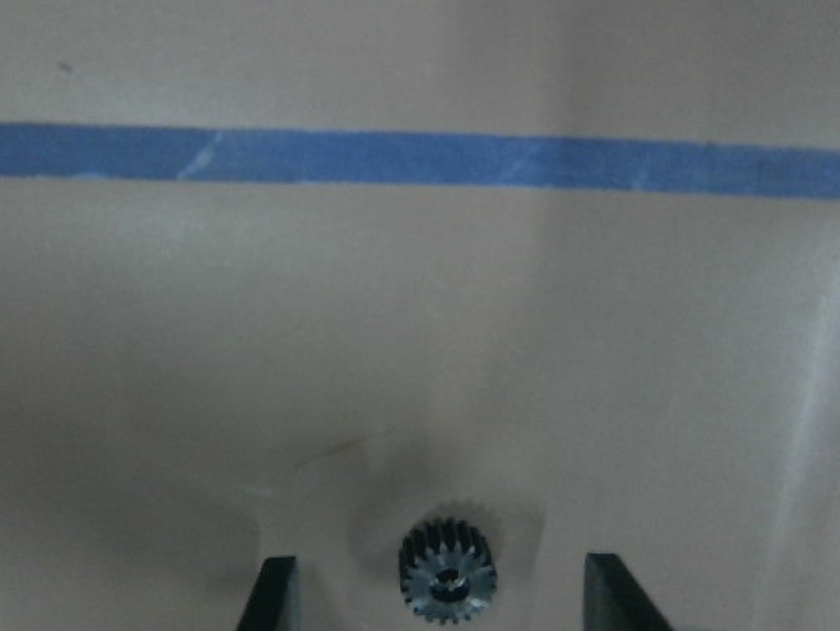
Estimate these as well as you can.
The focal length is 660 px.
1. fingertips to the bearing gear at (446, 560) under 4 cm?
yes
